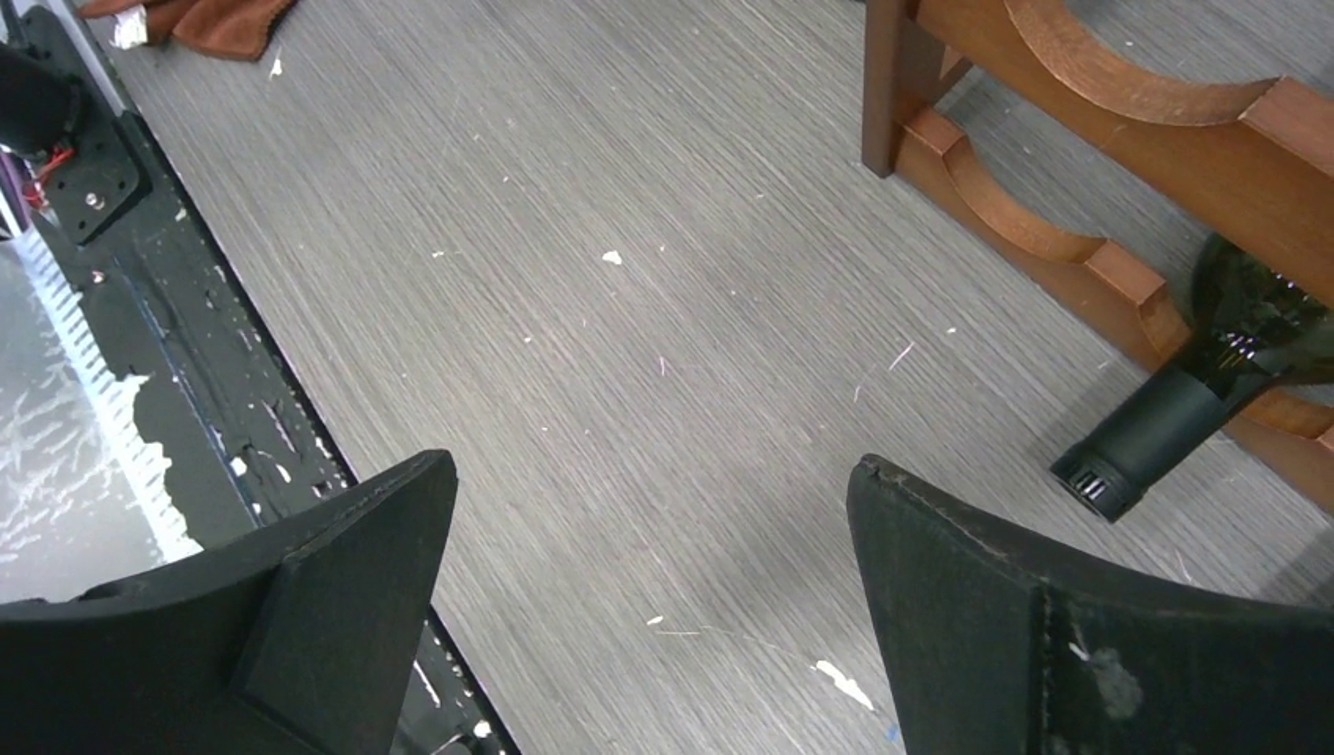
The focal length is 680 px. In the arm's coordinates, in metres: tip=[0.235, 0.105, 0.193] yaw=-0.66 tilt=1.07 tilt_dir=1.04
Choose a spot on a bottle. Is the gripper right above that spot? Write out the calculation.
Bottle: pixel (1257, 346)
Going straight down, the gripper lands at: (740, 492)
Offset right in the image ~ 0.187 m
Offset up in the image ~ 0.046 m
Image right, in the arm's axes = (cos(yaw), sin(yaw)) = (cos(-0.66), sin(-0.66)) = (0.790, -0.613)
Image up, in the arm's axes = (-sin(yaw), cos(yaw)) = (0.613, 0.790)
Move = offset right * image right + offset up * image up = 0.187 * (0.790, -0.613) + 0.046 * (0.613, 0.790) = (0.176, -0.078) m
New position = tip + move = (0.235, 0.105) + (0.176, -0.078) = (0.411, 0.027) m
Length of the move = sqrt(0.176**2 + (-0.078)**2) = 0.193 m
Lined up (within 0.02 m)? 0.193 >= 0.02, so no
